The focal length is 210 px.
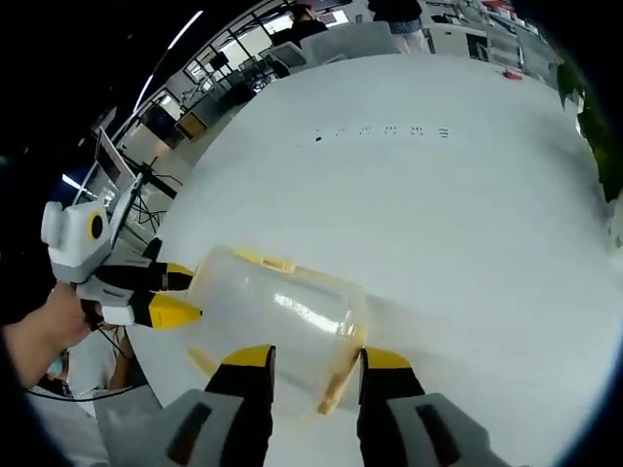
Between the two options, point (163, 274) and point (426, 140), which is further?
point (426, 140)

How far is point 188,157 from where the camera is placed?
3.166 metres

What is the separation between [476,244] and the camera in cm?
15.6

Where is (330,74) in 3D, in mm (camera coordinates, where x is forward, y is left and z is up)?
(496, -58, 583)

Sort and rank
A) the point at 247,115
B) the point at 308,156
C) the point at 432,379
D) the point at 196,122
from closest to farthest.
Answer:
the point at 432,379
the point at 308,156
the point at 247,115
the point at 196,122

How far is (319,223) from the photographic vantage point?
24.7 centimetres

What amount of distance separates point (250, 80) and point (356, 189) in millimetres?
4809

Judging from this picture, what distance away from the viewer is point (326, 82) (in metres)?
0.464

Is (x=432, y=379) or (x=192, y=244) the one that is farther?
(x=192, y=244)

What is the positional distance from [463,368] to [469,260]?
10.1 cm

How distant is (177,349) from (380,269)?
1.135 feet

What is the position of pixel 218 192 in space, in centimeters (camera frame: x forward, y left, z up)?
(40.1, 20.5, 12.5)

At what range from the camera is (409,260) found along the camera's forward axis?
18.3 cm

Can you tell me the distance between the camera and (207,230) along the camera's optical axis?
0.355 m

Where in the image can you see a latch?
(336,382)

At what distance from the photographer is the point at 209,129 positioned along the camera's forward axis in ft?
11.288

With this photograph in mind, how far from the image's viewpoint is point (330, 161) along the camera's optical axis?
287 millimetres

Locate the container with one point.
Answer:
(277, 311)

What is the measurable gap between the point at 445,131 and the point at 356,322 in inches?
11.56
